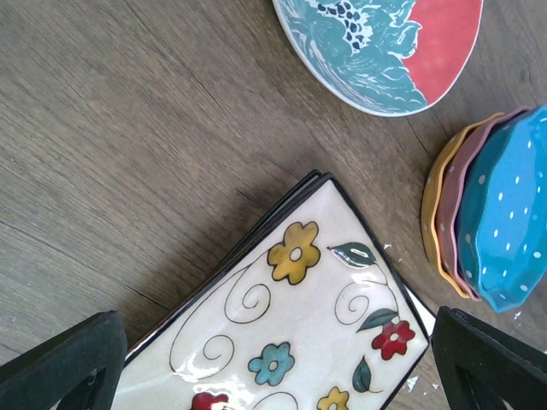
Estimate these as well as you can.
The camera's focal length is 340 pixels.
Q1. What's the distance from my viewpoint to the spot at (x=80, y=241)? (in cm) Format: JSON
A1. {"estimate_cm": 20.6}

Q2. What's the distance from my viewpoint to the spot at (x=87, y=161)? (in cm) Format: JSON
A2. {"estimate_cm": 20.4}

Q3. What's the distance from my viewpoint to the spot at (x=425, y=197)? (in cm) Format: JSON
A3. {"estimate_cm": 32.7}

